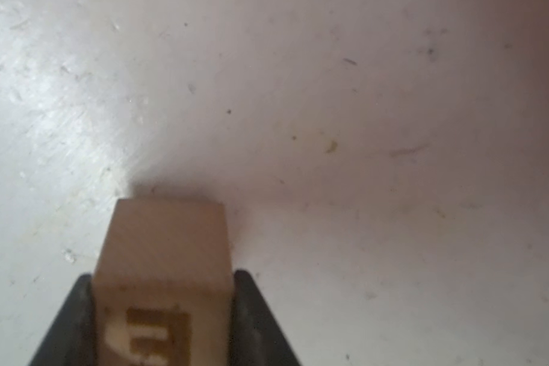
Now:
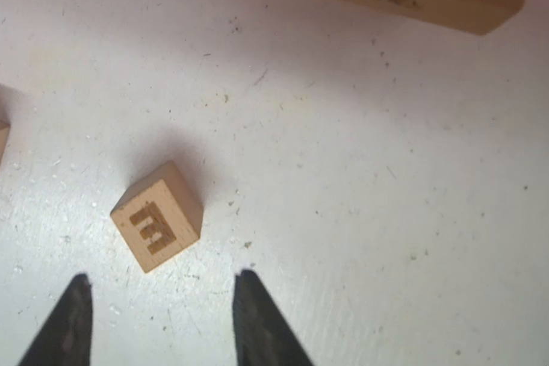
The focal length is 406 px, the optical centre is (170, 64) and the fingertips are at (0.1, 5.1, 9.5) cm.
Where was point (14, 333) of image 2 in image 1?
out of view
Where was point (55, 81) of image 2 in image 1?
out of view
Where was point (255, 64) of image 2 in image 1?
[415, 126]
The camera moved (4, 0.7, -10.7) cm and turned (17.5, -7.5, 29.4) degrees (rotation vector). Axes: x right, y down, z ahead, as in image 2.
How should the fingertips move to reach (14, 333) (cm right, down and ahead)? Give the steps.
In image 1: out of view, so can't triangulate
Estimated depth ~ 22.0 cm
Right of the camera ~ -8.5 cm
Down from the camera ~ 13.7 cm
From the fingertips = (right, down, depth) - fingertips = (-8.5, 13.7, 22.0) - (0.1, 5.1, 9.5) = (-8.6, 8.6, 12.5) cm
Would closing now pinch that exact spot? no
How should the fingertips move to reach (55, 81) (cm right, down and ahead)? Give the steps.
In image 1: out of view, so can't triangulate
Estimated depth ~ 21.4 cm
Right of the camera = (x - centre x) * depth / focal length = (55 - 170) * 21.4 / 406 = -6.1 cm
Down from the camera = (y - centre y) * depth / focal length = (81 - 64) * 21.4 / 406 = 0.9 cm
From the fingertips = (right, down, depth) - fingertips = (-6.1, 0.9, 21.4) - (0.1, 5.1, 9.5) = (-6.2, -4.2, 11.9) cm
Would closing now pinch that exact spot? no
